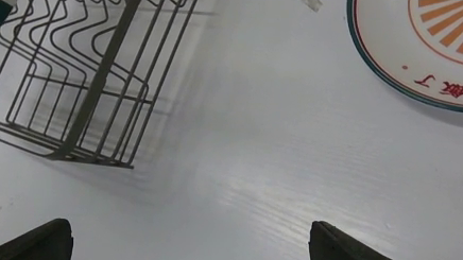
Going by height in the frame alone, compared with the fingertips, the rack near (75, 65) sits higher.
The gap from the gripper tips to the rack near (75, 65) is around 15.7 in.
